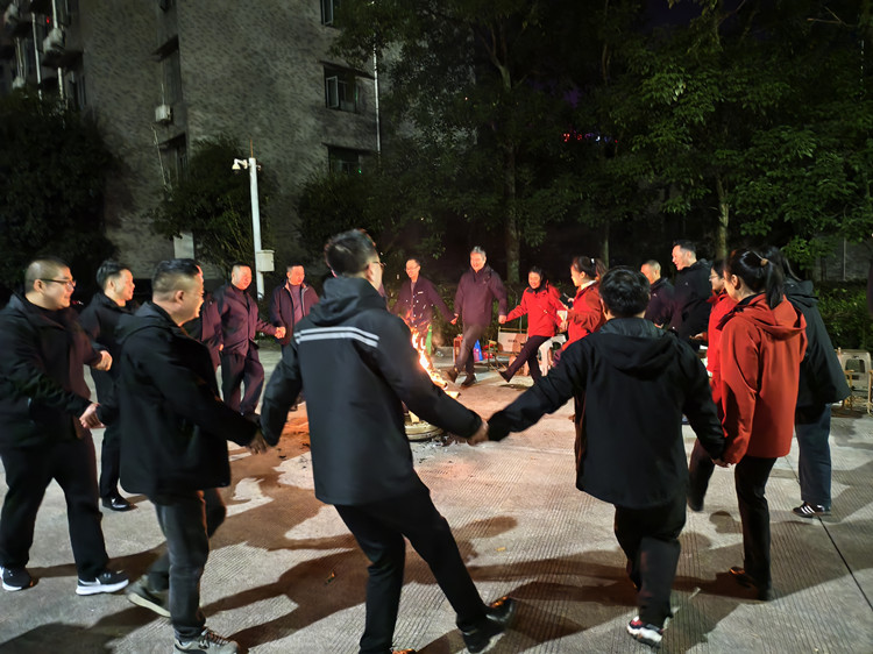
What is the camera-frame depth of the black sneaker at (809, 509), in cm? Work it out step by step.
Edge pixels: (792, 509), (830, 513)
Physical size across the line of sight ≈ 23.6 cm
Size in pixels = √((830 - 792)² + (513 - 509)²) = 38 px
Focal length ≈ 580 px
Distance = focal length × physical size / size in pixels = 580 × 23.6 / 38 = 360.2 cm
